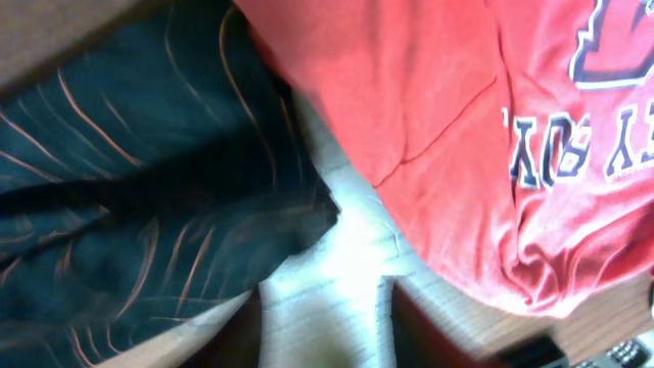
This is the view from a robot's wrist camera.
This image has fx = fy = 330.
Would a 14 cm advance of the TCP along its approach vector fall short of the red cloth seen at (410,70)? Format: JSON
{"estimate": false}
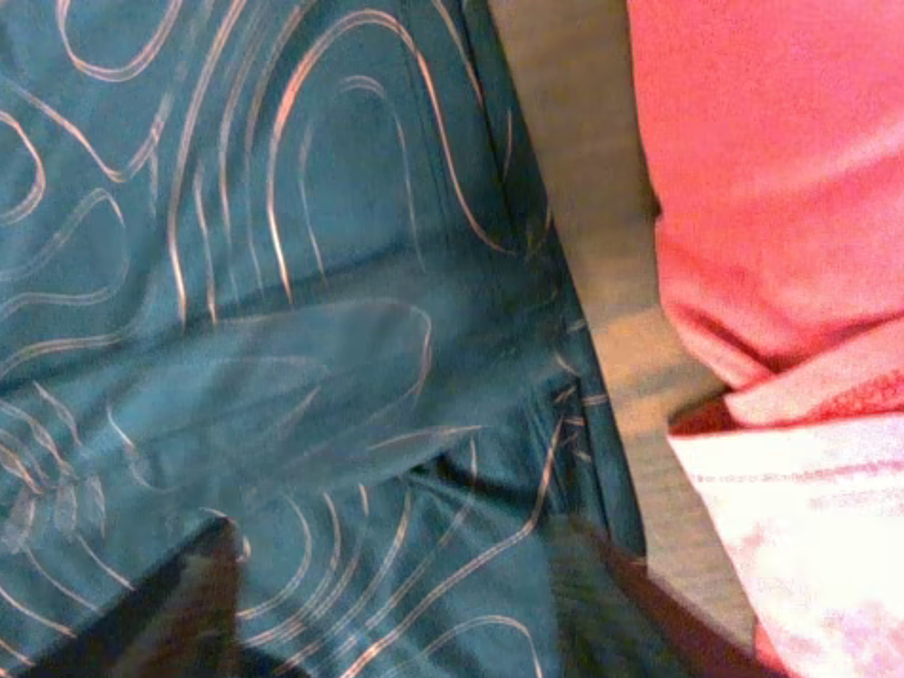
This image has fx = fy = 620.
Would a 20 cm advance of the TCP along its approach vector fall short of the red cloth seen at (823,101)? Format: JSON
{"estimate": false}
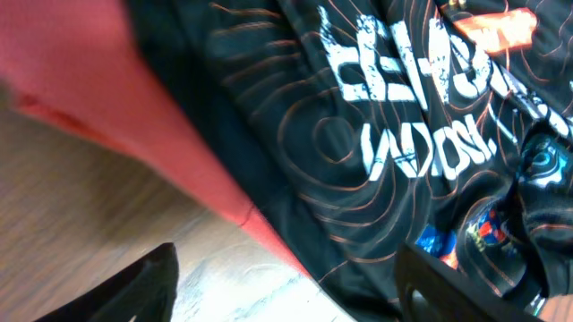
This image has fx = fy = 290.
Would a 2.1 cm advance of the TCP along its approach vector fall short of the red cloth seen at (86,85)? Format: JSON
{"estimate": true}
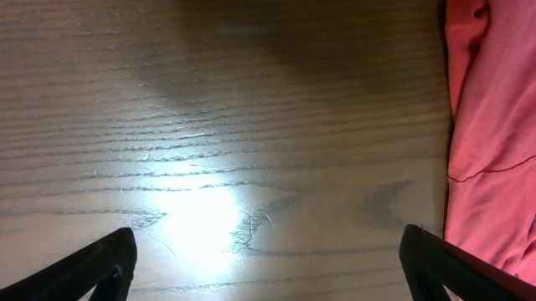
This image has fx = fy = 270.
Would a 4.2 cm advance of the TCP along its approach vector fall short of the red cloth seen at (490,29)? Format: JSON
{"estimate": true}
